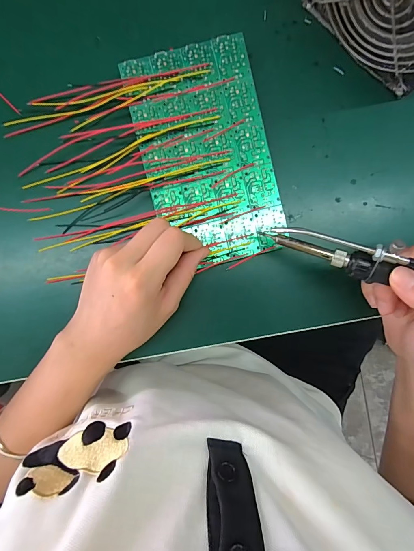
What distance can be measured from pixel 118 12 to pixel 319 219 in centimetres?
24.5

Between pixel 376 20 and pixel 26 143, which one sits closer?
pixel 376 20

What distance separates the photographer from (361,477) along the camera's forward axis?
20.0 cm

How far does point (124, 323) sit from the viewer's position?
220 millimetres

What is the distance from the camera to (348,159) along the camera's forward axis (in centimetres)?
27.2

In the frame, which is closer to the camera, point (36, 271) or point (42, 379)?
point (42, 379)

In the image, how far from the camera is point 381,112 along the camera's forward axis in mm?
271

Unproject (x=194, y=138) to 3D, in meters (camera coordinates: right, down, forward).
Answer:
(-0.010, -0.112, 0.255)

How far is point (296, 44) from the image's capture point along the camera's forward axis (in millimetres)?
267

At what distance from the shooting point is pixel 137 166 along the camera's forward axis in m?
0.26

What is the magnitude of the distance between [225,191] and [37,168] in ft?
0.53

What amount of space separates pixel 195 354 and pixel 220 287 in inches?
5.39

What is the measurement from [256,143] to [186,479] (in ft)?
0.79

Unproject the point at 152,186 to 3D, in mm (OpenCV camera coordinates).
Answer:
(-45, -72, 256)

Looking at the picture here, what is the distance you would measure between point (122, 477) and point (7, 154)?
0.26 m

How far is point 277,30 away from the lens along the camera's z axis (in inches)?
10.47

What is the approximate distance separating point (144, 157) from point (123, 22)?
122 mm

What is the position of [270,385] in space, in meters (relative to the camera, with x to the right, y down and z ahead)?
(0.063, 0.110, 0.312)

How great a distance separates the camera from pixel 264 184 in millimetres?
257

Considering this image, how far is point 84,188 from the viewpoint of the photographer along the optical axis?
0.865 feet

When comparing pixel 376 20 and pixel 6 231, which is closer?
pixel 376 20
